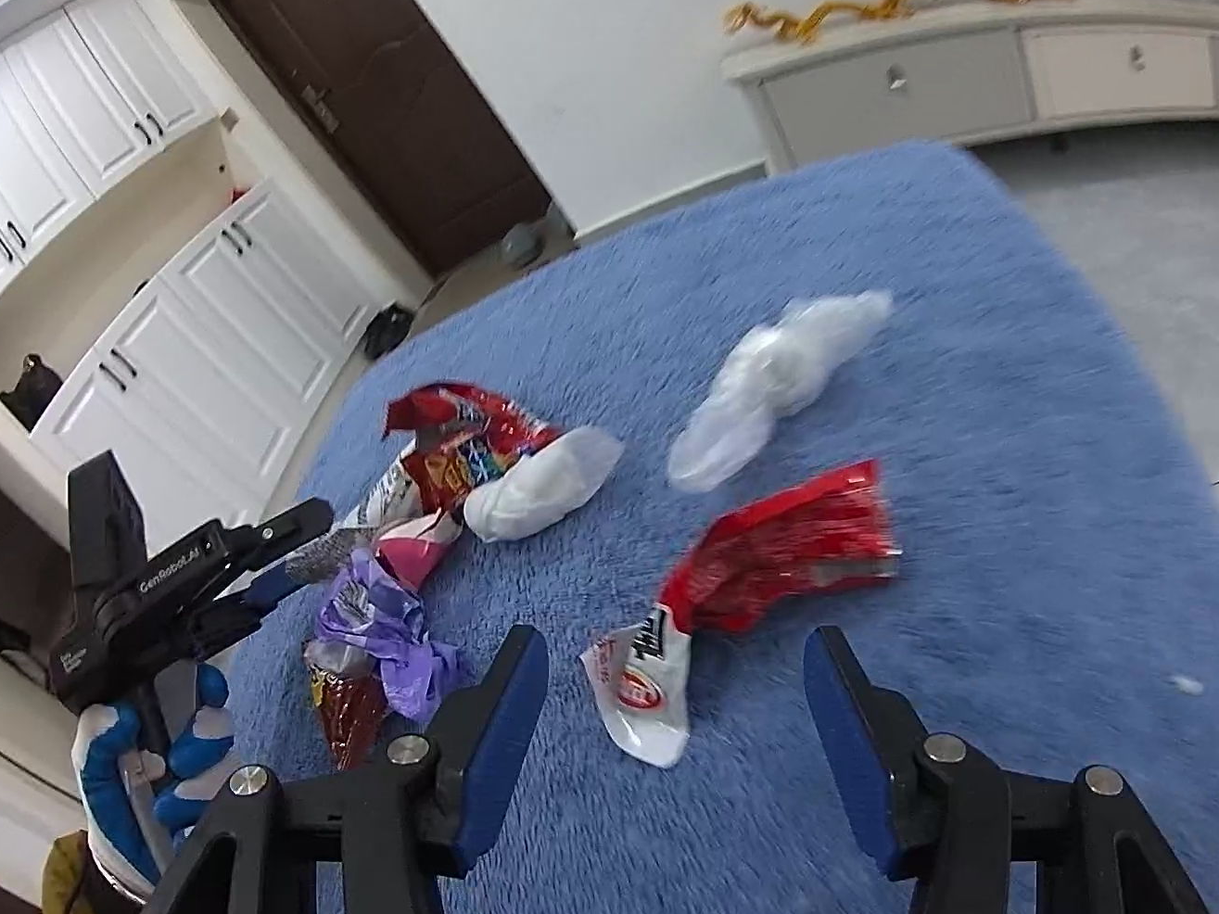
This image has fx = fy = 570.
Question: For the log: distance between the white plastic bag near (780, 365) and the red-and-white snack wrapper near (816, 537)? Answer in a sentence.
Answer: The distance of the white plastic bag near (780, 365) from the red-and-white snack wrapper near (816, 537) is about 7.1 centimeters.

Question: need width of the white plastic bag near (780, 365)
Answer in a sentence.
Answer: To grasp the white plastic bag near (780, 365), the gripper must open about 3.3 centimeters.

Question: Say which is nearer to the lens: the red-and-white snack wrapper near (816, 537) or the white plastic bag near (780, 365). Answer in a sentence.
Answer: Between the red-and-white snack wrapper near (816, 537) and the white plastic bag near (780, 365), the one that comes first in depth is the red-and-white snack wrapper.

